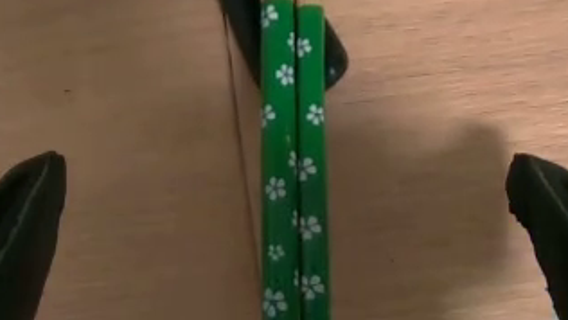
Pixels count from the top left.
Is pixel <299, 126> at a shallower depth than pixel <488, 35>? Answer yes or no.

Yes

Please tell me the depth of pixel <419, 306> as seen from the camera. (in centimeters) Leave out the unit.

14.7

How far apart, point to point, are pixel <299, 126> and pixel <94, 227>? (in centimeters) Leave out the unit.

5.6

